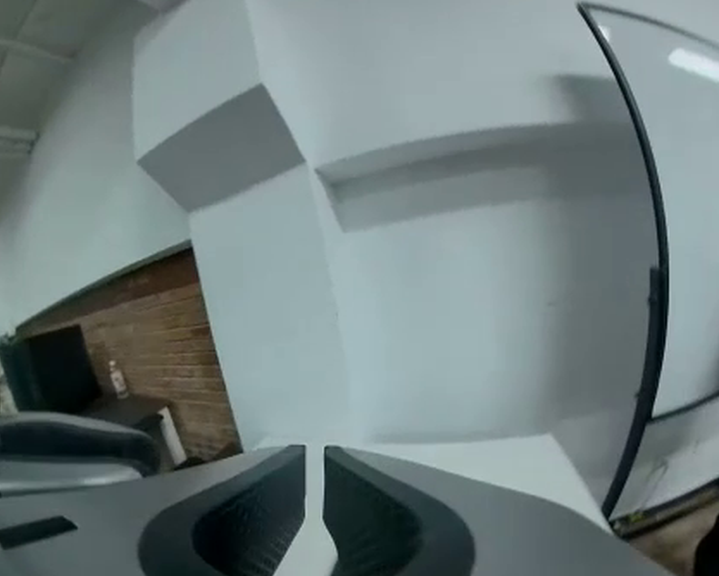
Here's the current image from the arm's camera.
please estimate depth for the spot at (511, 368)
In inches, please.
roughly 27.5 in
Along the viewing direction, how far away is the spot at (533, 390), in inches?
roughly 27.2 in
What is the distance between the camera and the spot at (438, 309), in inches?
roughly 28.3 in
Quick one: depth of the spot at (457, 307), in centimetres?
roughly 71.0 cm
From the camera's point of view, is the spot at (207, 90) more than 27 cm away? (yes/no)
yes
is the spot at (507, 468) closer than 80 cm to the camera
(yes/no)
yes
